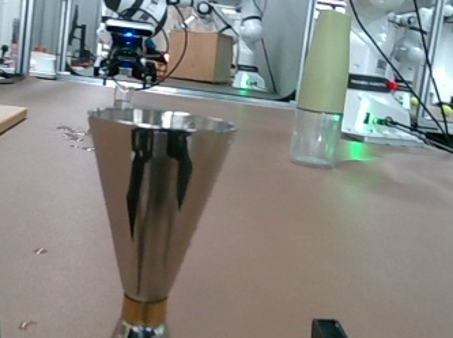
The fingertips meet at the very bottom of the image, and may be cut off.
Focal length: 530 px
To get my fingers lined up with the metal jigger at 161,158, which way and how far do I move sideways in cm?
0.2 cm to the right
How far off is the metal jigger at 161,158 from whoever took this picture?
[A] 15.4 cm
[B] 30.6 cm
A
